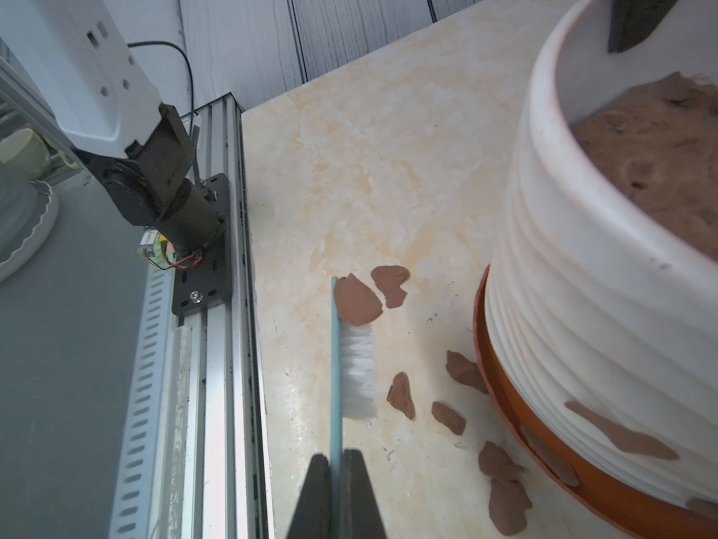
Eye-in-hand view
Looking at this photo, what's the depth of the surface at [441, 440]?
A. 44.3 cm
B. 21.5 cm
B.
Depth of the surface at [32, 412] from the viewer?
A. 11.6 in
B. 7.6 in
A.
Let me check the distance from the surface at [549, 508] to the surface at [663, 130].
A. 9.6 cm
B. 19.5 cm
B.
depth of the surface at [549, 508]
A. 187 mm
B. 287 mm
A.
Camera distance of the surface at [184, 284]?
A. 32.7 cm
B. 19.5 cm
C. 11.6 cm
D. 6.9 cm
A.
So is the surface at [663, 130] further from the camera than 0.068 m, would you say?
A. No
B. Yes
B.
